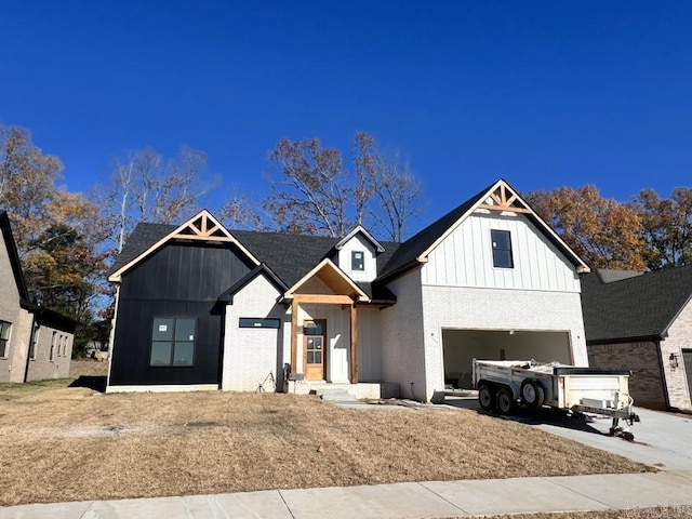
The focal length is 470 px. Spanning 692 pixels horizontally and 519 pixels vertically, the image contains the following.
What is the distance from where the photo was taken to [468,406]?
14.3m

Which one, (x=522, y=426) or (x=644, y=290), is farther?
(x=644, y=290)

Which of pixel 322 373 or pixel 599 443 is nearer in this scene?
pixel 599 443

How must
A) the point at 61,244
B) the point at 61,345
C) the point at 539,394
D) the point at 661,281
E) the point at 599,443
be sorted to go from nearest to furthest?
the point at 599,443, the point at 539,394, the point at 661,281, the point at 61,345, the point at 61,244

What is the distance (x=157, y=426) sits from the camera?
30.3ft

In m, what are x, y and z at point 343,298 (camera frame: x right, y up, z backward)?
(-0.10, -1.43, -16.84)

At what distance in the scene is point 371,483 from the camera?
6.20 m

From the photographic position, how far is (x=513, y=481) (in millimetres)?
6594

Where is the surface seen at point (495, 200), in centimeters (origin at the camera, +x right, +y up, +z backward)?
(559, 220, -1738)

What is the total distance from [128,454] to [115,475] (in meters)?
1.00

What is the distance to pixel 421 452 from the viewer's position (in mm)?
7953

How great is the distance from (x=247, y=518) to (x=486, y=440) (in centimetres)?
575

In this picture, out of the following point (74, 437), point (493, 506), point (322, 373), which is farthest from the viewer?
point (322, 373)

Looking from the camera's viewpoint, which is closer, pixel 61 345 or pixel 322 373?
pixel 322 373

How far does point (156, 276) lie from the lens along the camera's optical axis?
1689 centimetres

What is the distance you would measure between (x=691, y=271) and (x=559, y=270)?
749cm

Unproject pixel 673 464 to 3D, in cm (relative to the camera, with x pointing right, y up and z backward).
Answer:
(577, -362, -822)

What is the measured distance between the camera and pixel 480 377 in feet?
44.7

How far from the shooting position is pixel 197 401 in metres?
13.2

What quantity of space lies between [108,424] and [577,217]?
36988 millimetres

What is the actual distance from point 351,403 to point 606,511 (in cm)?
909

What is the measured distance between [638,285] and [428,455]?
752 inches

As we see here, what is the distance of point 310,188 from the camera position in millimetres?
35438
